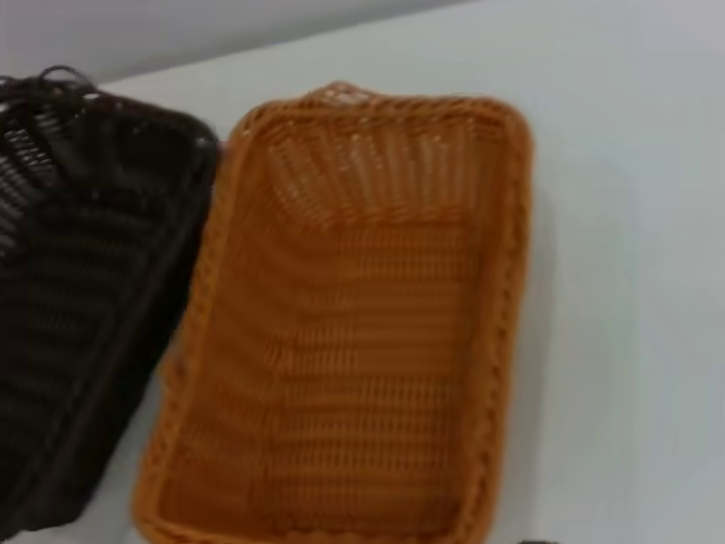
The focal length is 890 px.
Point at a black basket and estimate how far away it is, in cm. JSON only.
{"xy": [96, 180], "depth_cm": 69.7}
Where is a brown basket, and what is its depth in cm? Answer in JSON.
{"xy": [325, 447], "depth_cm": 56.8}
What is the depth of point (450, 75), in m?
0.68
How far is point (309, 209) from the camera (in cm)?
64.2
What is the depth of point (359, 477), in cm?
55.4
